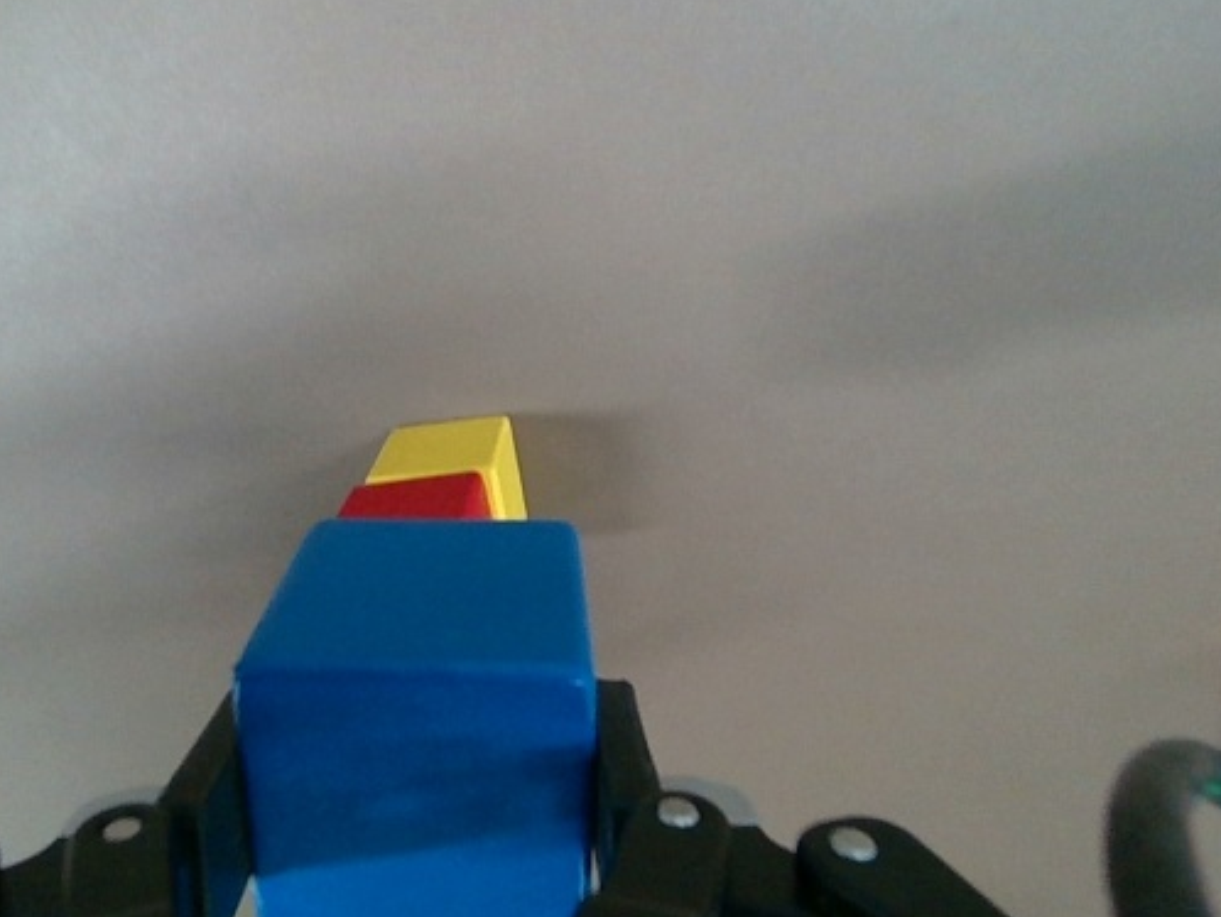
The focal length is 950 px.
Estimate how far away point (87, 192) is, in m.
0.370
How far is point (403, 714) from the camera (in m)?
0.130
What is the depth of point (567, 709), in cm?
12.9
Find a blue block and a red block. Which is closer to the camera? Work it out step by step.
Blue block: pixel (415, 697), depth: about 13.0 cm
Red block: pixel (437, 498), depth: about 31.9 cm
Compare the depths: 13.0 < 31.9
Closer to the camera: blue block
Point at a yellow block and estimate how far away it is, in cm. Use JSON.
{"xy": [464, 445], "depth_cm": 35.9}
